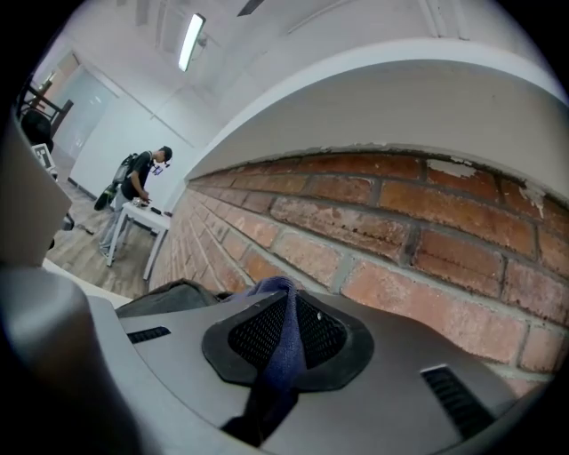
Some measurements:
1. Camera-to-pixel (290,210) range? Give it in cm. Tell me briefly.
Somewhere near 23.9 cm.
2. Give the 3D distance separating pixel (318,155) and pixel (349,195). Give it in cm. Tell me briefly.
The distance is about 13.3 cm.
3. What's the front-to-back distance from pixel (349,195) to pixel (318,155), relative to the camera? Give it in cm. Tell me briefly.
7.9 cm more distance.
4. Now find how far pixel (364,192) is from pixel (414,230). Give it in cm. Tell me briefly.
Somewhere around 8.3 cm.
